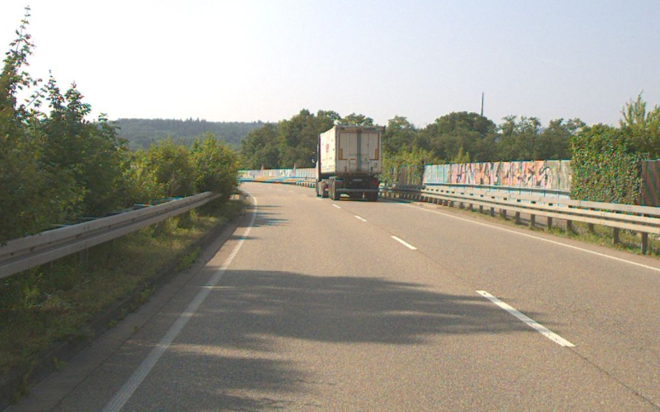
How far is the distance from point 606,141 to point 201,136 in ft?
43.1

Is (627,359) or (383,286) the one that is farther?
(383,286)

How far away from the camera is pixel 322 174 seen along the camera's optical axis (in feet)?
216

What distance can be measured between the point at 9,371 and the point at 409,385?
9.38 ft

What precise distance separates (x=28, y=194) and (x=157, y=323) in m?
2.57

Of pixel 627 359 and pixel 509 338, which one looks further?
pixel 509 338

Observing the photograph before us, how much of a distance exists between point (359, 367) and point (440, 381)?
2.61ft

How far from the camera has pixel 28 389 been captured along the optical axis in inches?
283

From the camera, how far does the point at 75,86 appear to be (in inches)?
575

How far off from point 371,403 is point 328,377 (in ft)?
3.06

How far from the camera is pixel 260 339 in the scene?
9729 millimetres

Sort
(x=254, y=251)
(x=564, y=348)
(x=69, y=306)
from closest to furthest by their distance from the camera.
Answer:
(x=564, y=348), (x=69, y=306), (x=254, y=251)

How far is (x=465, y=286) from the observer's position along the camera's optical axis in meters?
14.7

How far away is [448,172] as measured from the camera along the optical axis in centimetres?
6254

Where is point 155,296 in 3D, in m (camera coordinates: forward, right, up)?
(13.15, -2.19, -1.09)

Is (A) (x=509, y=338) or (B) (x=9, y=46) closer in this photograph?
(B) (x=9, y=46)

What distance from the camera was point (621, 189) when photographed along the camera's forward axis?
3280 cm

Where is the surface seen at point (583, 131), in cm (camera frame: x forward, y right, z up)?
(3764, 918, 258)

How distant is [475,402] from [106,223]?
22.6 ft

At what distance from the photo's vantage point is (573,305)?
12693 millimetres

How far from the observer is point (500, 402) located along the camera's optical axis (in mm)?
7234

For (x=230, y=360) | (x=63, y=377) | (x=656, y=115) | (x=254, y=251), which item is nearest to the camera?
(x=63, y=377)

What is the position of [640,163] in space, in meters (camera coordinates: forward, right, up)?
(31.45, 9.37, 1.25)
